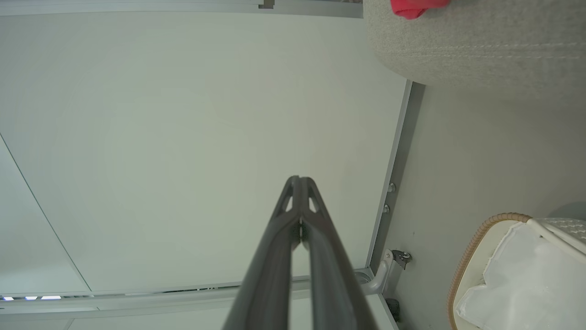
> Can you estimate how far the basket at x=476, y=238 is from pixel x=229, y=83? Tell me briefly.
roughly 640 millimetres
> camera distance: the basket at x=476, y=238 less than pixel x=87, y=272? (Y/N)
Y
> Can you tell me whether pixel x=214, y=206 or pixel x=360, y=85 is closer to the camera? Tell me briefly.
That's pixel x=360, y=85.
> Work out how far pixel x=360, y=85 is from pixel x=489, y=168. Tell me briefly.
They're about 377 millimetres apart.
